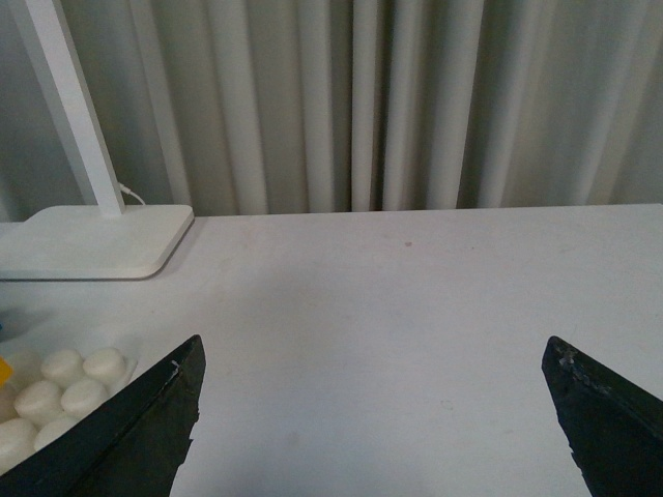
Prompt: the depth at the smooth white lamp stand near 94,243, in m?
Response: It's 0.477 m away.

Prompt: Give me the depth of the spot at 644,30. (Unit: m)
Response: The camera is 0.486 m from the spot at 644,30.

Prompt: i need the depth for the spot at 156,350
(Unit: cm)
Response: Depth: 34.9 cm.

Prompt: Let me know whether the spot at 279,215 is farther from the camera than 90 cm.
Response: No.

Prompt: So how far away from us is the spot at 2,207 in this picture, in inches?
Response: The spot at 2,207 sits about 23.9 in away.

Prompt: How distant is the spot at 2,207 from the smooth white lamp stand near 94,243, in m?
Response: It's about 0.255 m.

